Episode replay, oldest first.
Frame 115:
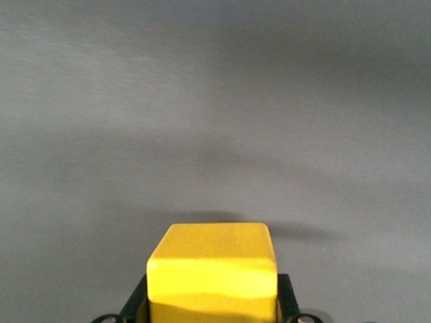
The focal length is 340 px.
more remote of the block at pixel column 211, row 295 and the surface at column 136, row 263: the surface at column 136, row 263
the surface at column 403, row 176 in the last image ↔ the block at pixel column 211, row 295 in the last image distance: 143 millimeters
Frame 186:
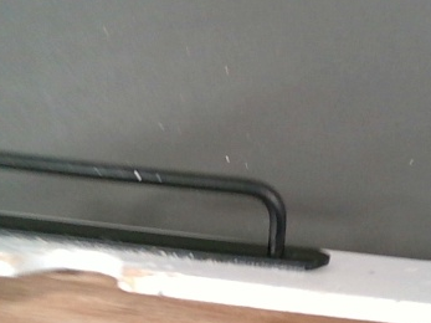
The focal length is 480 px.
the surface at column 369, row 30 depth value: 340 millimeters
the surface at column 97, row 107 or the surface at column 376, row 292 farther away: the surface at column 97, row 107
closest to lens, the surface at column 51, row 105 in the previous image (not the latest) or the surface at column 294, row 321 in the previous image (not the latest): the surface at column 294, row 321 in the previous image (not the latest)
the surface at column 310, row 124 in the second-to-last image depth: 198 millimeters
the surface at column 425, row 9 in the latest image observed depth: 334 millimeters
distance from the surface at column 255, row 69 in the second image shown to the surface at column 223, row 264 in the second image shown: 190 millimeters
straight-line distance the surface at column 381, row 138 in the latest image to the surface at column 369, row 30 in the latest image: 78 millimeters
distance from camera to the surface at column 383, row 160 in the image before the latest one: 198 millimeters
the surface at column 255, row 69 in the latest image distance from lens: 354 millimeters
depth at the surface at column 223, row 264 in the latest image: 200 millimeters
